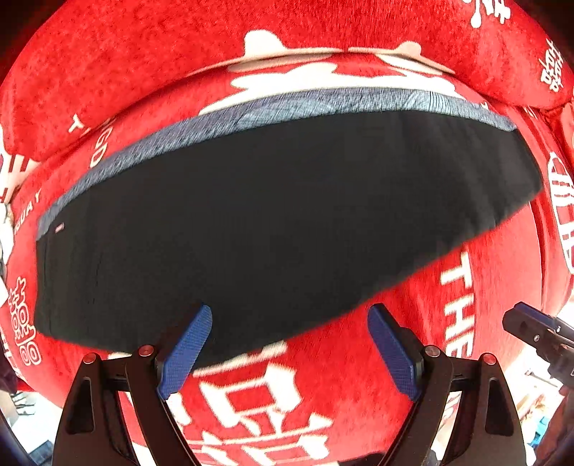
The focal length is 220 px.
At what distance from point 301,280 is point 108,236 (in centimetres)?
17.9

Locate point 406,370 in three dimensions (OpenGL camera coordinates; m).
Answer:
(0.045, -0.048, -0.065)

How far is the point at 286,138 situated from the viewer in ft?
0.531

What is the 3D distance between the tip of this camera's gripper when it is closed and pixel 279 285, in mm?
18

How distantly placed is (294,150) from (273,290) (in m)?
0.105

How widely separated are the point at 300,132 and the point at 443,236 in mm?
144

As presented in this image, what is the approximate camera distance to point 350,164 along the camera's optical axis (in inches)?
6.18

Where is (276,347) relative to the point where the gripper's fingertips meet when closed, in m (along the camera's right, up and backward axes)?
(-0.008, -0.037, -0.011)

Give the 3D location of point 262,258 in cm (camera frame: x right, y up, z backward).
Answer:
(-1.8, -1.0, -14.9)

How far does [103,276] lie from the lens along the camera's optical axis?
0.493 feet

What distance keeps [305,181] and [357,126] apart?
0.071 meters

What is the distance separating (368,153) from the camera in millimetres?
158

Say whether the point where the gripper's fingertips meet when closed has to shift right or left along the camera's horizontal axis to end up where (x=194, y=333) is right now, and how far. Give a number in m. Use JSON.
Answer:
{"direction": "left", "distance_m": 0.042}

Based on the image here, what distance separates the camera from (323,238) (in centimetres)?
15.0

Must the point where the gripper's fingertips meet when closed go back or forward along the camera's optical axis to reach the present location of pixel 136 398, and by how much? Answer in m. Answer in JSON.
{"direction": "back", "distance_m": 0.086}

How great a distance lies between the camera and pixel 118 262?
15.2cm

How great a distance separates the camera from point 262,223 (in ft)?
0.499

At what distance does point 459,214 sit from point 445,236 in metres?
0.029

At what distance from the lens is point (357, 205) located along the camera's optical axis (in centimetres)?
15.2

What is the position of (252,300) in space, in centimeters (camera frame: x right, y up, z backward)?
(-2.4, -3.8, -14.5)

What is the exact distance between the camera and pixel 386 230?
0.150m

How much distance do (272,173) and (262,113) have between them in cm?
6.0
